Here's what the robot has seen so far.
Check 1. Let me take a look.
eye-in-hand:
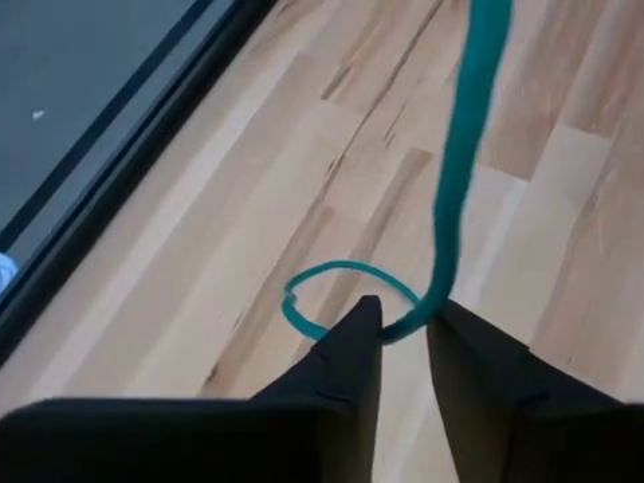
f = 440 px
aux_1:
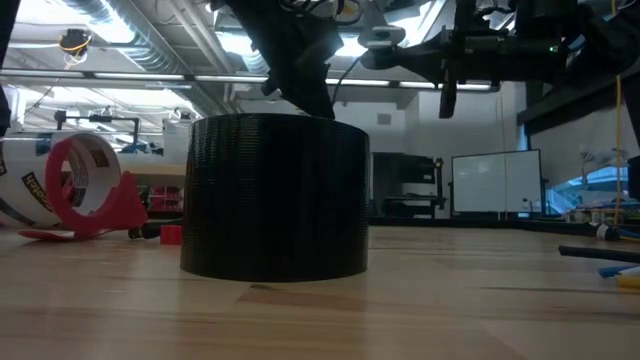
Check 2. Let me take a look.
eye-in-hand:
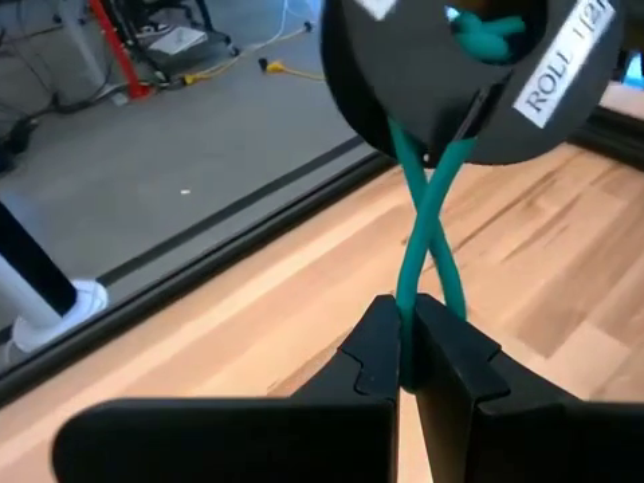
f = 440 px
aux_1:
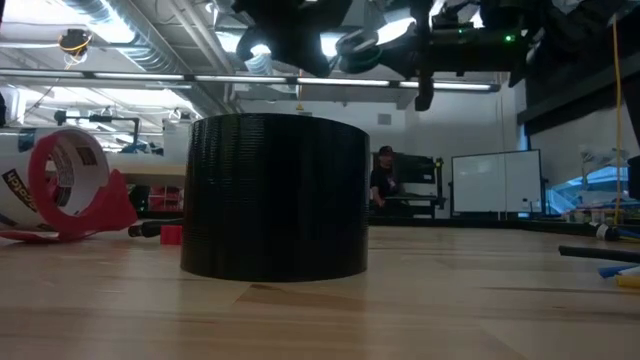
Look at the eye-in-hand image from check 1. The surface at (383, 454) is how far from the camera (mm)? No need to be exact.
241 millimeters

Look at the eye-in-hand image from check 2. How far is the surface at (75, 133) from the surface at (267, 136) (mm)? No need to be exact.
1185 millimeters

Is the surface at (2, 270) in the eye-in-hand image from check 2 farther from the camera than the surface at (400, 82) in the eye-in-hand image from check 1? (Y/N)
Y

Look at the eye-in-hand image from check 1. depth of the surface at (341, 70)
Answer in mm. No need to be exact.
361 millimeters

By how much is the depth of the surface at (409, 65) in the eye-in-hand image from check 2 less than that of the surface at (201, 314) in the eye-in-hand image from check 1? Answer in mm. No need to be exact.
203 millimeters

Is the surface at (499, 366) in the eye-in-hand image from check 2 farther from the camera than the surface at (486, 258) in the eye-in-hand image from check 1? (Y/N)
N

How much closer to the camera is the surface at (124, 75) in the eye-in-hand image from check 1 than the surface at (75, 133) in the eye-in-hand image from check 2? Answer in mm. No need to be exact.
924 millimeters

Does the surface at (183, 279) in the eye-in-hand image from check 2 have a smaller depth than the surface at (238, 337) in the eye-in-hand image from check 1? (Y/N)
N

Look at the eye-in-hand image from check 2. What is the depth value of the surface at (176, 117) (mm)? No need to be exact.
2599 millimeters

